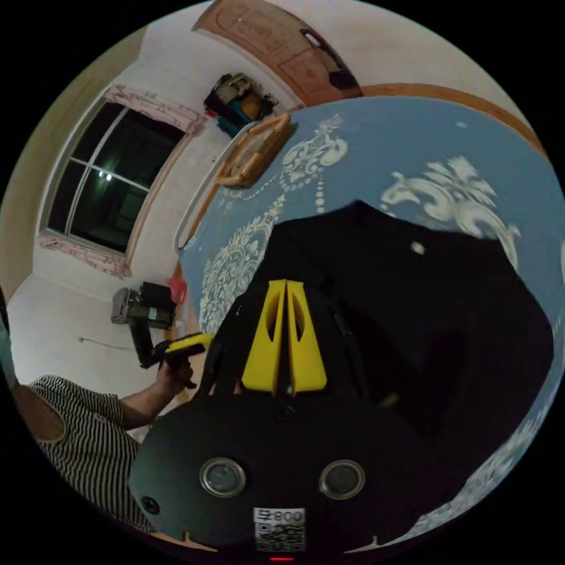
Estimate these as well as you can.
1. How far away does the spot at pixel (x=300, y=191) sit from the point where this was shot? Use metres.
About 0.390 metres.
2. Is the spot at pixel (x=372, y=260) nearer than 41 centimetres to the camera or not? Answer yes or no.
Yes.
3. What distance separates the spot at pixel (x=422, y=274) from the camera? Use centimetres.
Approximately 18.1 centimetres.
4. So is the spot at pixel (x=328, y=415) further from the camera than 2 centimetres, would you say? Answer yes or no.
Yes.
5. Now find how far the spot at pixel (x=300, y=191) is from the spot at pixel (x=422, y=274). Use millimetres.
Around 346 millimetres.
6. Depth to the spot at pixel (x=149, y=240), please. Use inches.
Depth: 91.5 inches.
